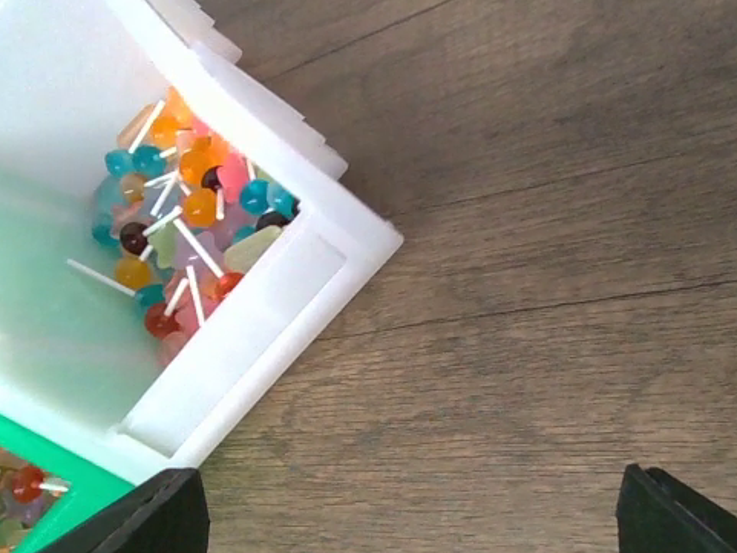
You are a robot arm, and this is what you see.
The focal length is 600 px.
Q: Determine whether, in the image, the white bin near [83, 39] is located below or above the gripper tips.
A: Above.
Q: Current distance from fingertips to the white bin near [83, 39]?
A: Approximately 9.6 inches.
